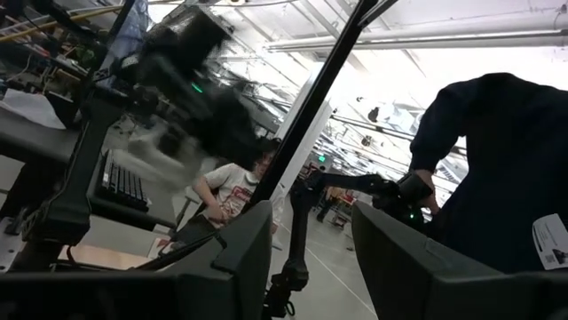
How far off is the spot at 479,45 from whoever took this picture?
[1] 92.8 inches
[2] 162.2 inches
1

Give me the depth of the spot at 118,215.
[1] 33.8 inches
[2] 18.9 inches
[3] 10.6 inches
1

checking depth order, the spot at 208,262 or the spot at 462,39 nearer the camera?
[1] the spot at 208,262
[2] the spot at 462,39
1

